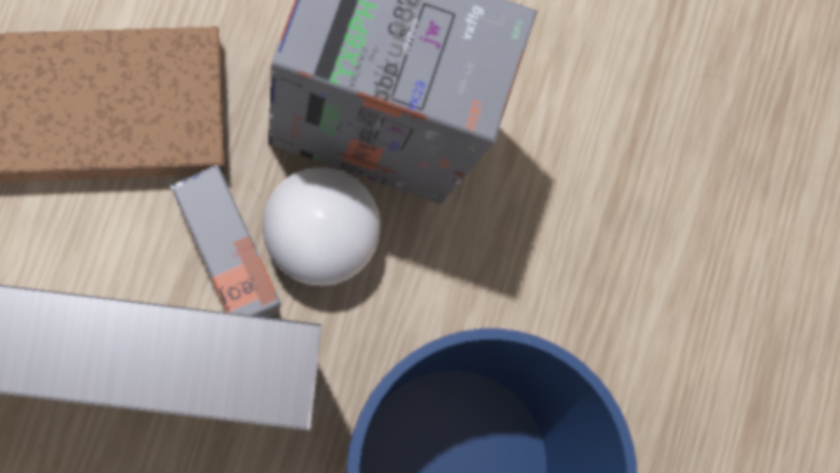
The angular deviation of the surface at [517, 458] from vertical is 90°.
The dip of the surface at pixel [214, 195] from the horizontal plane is 0°.
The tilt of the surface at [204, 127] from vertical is 90°.
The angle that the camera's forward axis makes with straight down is 11°.
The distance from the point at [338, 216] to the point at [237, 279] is 4.1 cm.
